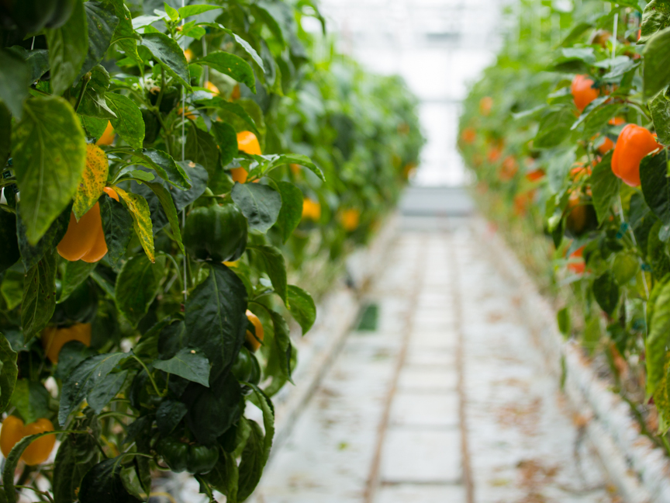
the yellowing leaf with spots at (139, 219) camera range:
107.6 cm
